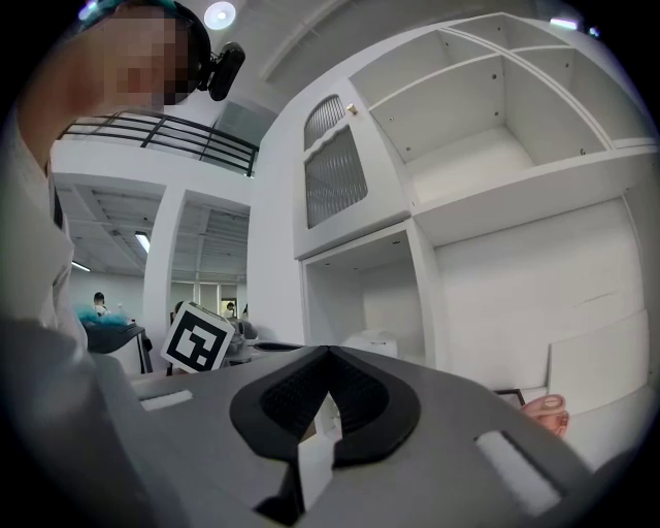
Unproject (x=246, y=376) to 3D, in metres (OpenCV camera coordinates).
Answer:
(-0.042, 0.056, 0.063)

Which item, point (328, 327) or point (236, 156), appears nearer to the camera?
point (328, 327)

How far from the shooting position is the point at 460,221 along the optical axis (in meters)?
0.235

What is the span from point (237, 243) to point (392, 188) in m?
3.140

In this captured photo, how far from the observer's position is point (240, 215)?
1.873 metres

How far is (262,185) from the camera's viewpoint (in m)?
1.457

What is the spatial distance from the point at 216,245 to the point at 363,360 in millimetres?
3446

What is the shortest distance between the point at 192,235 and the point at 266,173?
6.138 feet

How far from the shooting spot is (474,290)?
317 millimetres

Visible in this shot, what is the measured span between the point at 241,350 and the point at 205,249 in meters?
3.495

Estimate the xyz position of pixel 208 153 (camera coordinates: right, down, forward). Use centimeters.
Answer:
(-175.2, -162.6, 160.7)

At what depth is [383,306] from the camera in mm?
494

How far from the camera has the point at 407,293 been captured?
441 mm

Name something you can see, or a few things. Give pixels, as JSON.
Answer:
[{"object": "tissues", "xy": [372, 343]}, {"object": "cup", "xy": [546, 411]}]

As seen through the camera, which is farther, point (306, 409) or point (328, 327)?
point (328, 327)

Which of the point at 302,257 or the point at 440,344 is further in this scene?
the point at 302,257

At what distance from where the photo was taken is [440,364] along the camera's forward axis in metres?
0.216

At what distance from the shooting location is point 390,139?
1.201 ft
